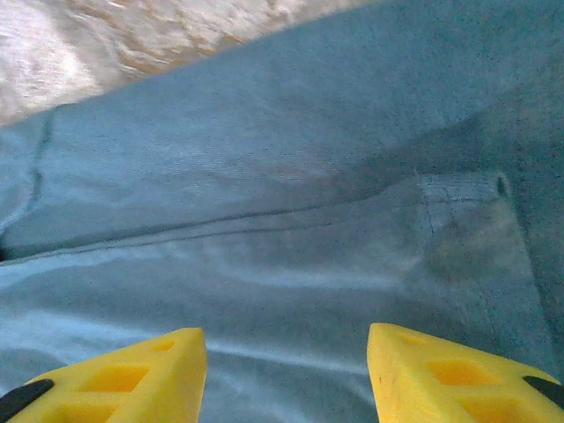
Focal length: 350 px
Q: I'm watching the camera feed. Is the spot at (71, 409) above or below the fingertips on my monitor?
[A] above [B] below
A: [B] below
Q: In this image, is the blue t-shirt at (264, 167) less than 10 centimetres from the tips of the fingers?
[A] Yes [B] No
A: [A] Yes
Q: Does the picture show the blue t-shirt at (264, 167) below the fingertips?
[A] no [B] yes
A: [A] no
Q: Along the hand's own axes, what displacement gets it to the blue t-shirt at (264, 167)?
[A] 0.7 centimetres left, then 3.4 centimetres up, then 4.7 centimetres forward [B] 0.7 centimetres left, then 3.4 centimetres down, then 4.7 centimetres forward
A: [A] 0.7 centimetres left, then 3.4 centimetres up, then 4.7 centimetres forward
